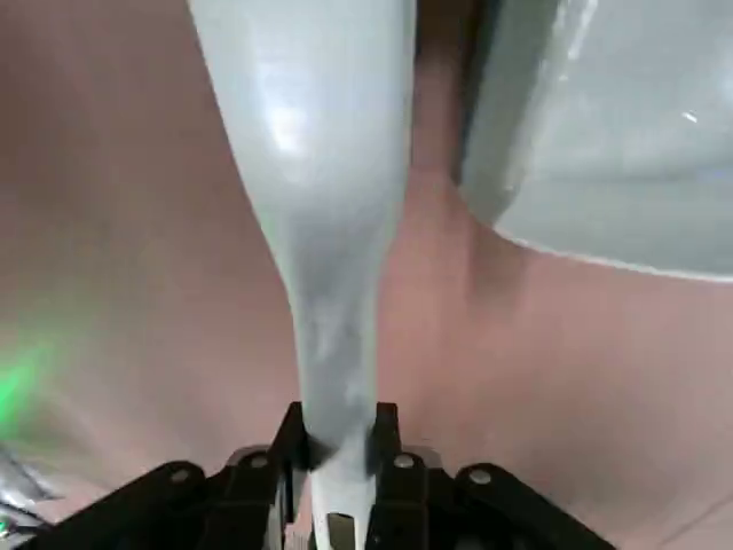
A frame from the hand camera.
Find the distance between point [714, 236] and the brush located at [331, 229]. Report lengths in mm. Return JSON.
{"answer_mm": 142}
Next: point [648, 307] or the brush located at [331, 229], which is closer to the camera? Return JSON.
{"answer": "brush located at [331, 229]"}
distance camera point [714, 236]
Report lengths in mm. Return JSON.
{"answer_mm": 156}
